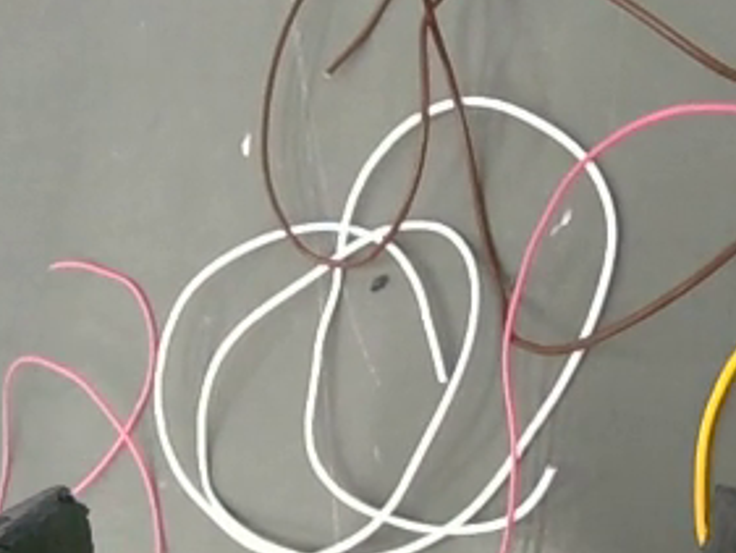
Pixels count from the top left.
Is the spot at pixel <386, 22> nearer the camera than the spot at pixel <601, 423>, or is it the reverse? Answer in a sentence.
That would be the spot at pixel <601, 423>.
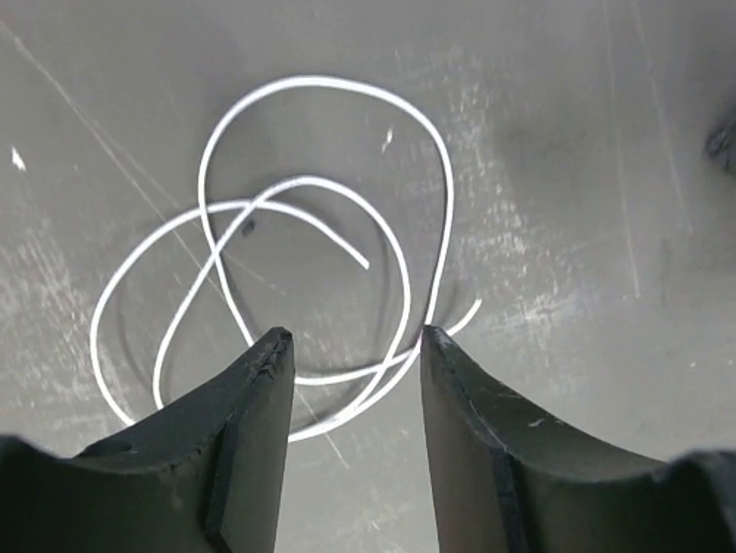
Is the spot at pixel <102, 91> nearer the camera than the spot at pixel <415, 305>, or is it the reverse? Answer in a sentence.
That would be the spot at pixel <102, 91>.
